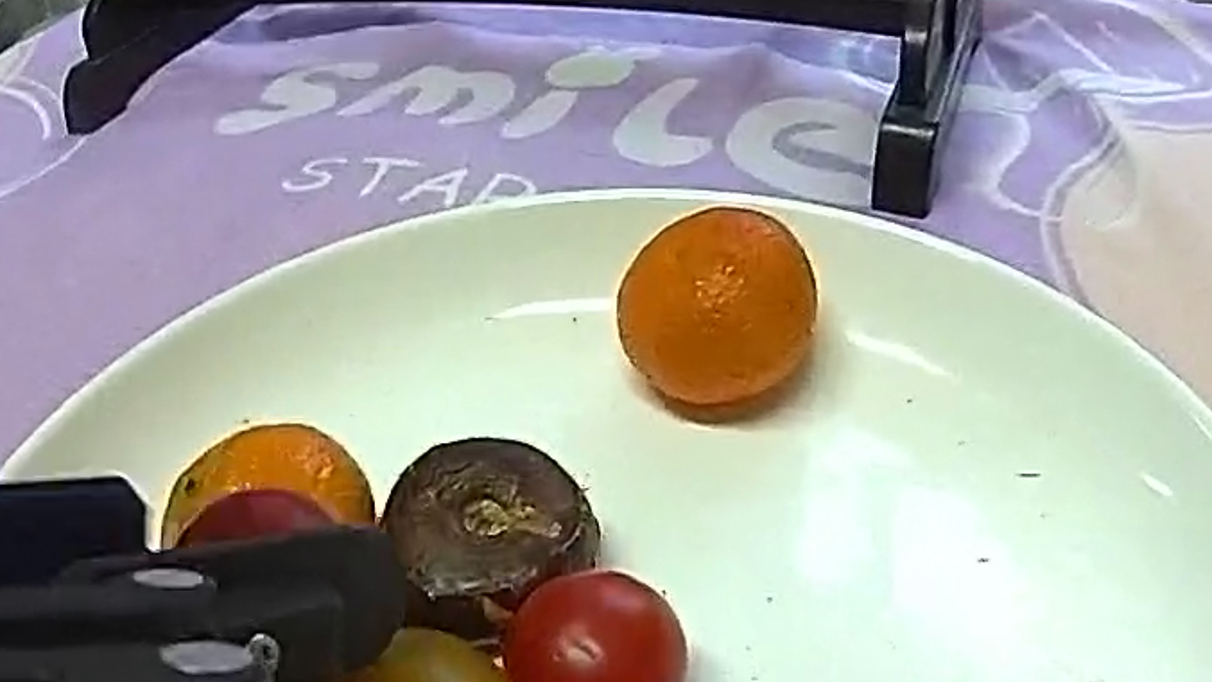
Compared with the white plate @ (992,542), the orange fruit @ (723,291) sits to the left in the photo.
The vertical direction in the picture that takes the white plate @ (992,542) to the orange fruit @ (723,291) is up.
